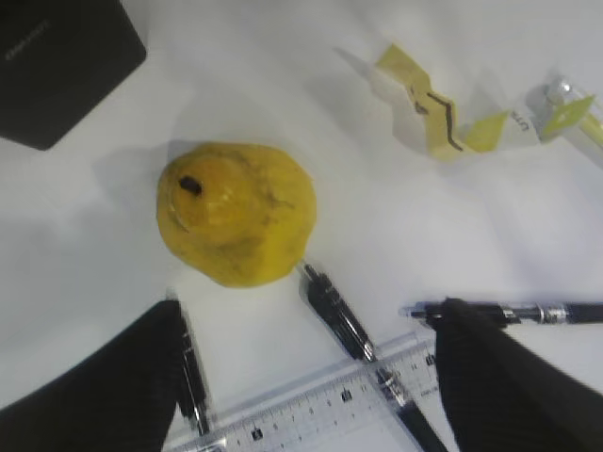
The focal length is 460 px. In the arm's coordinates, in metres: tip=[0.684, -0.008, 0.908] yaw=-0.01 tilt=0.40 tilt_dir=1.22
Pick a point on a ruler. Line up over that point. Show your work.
Ruler: pixel (342, 414)
Where the gripper would land: (280, 283)
Offset right in the picture ≈ 0.039 m
Offset up in the picture ≈ -0.078 m
Picture right, in the arm's axes = (cos(yaw), sin(yaw)) = (cos(-0.01), sin(-0.01)) = (1.000, -0.010)
Picture up, in the arm's axes = (-sin(yaw), cos(yaw)) = (0.010, 1.000)
Move = offset right × picture right + offset up × picture up = 0.039 × (1.000, -0.010) + (-0.078) × (0.010, 1.000) = (0.038, -0.078) m
Target = tip + move = (0.684, -0.008) + (0.038, -0.078) = (0.722, -0.086) m
Distance to move = √(0.038² + (-0.078)²) = 0.087 m
Lined up before the move (within 0.02 m)? 0.087 ≥ 0.02, so no
